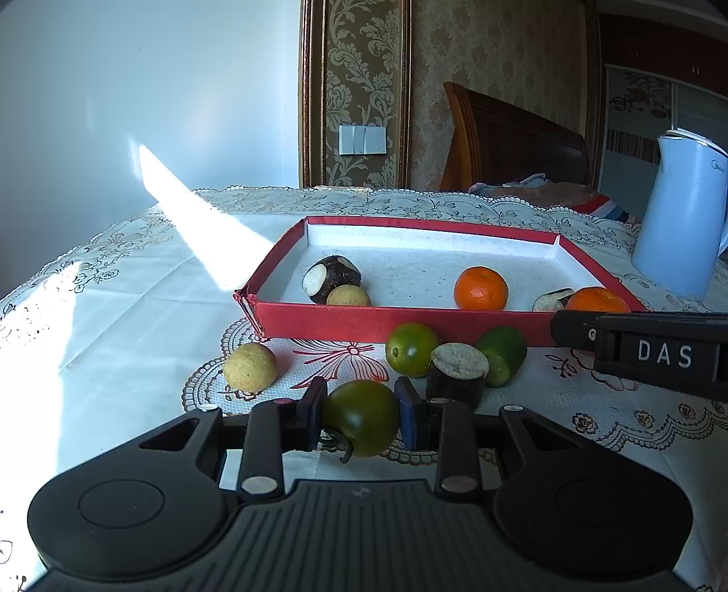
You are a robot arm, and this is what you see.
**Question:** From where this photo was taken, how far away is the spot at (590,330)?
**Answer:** 12.8 centimeters.

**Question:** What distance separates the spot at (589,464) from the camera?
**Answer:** 5.6 centimeters.

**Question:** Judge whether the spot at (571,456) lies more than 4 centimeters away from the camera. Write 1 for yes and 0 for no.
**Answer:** 1

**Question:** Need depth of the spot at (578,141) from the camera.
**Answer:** 194.4 centimeters.

